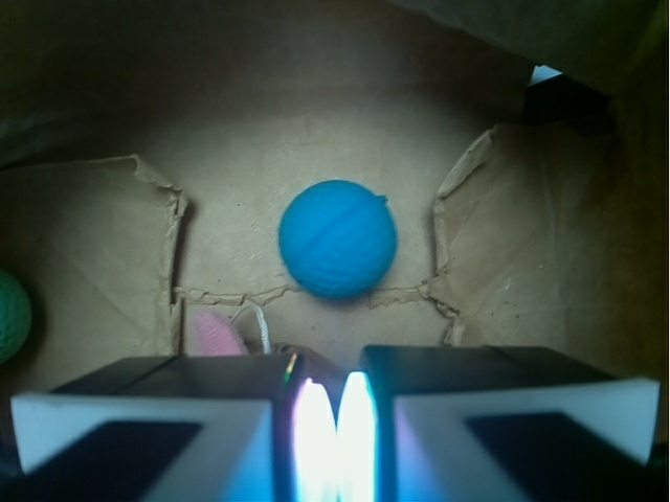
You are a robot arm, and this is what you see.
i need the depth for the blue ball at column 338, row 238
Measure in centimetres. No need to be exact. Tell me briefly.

The blue ball at column 338, row 238 is at a depth of 11 cm.

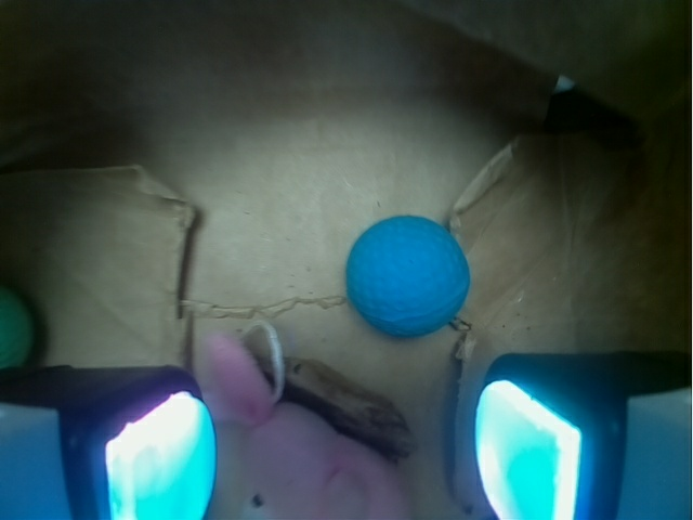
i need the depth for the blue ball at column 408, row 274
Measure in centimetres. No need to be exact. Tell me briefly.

The blue ball at column 408, row 274 is at a depth of 11 cm.

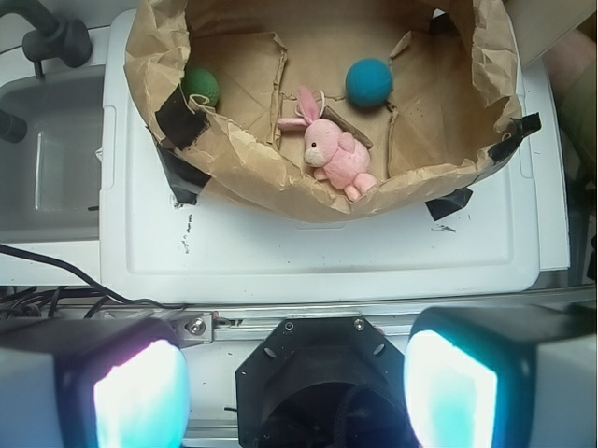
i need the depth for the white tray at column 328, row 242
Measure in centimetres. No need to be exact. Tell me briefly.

The white tray at column 328, row 242 is at a depth of 28 cm.

